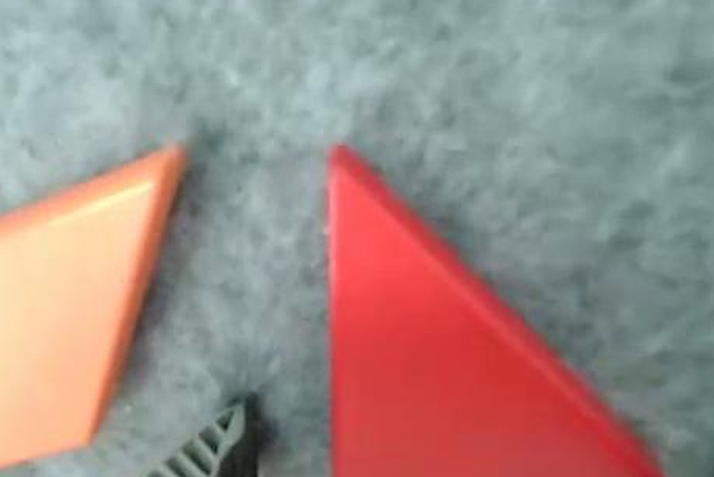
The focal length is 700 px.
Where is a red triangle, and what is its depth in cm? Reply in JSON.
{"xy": [433, 412], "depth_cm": 9.6}
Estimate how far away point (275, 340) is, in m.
0.103
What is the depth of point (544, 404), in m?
0.093
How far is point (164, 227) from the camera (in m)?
0.094
